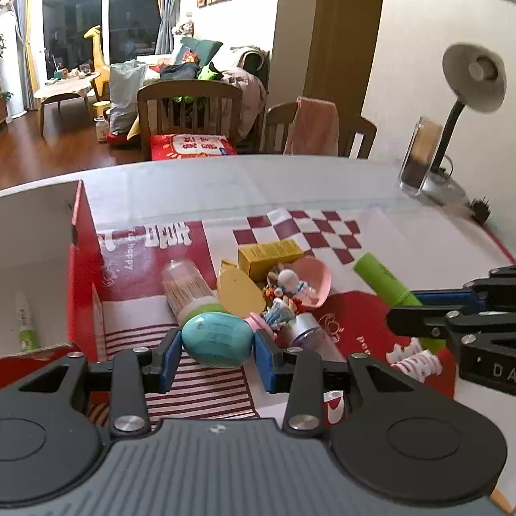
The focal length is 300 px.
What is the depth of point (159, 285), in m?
0.334
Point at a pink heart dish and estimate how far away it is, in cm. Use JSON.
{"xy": [315, 278], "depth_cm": 33.2}
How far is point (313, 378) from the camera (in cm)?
8.4
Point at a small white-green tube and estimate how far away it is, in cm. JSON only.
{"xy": [25, 327], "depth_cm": 25.8}
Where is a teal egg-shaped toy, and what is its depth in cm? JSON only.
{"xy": [216, 337], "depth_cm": 14.7}
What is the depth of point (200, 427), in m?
0.057
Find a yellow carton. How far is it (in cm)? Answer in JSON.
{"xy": [269, 254], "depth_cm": 33.2}
